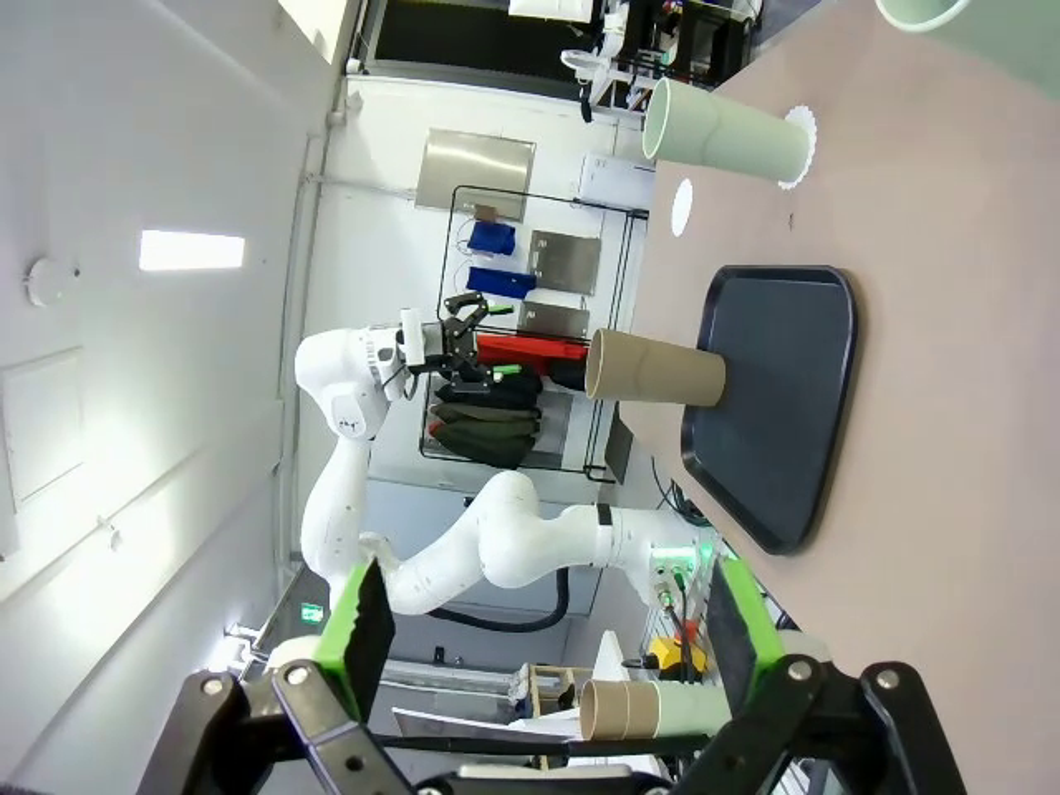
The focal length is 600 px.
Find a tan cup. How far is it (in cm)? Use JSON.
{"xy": [626, 368], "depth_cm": 66.8}
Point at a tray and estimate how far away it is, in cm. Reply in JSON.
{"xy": [782, 323], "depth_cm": 56.7}
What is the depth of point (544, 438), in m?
4.55
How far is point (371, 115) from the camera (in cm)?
403.0
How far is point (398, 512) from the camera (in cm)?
418.4
